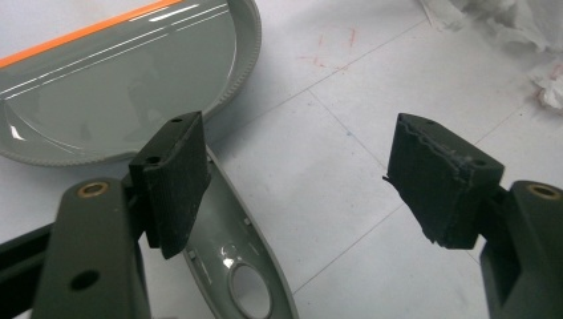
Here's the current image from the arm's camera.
- What margin of depth does the surface at 377,164 have over the surface at 506,270?
- 4.0 inches
- So how far is the surface at 476,113 from the surface at 442,33?
- 2.9 inches
- How much farther from the viewer is the surface at 395,52 than the surface at 402,122?
- 4.1 inches
- how far past the surface at 476,113 is the surface at 442,33, depth-wise
- 1.3 inches
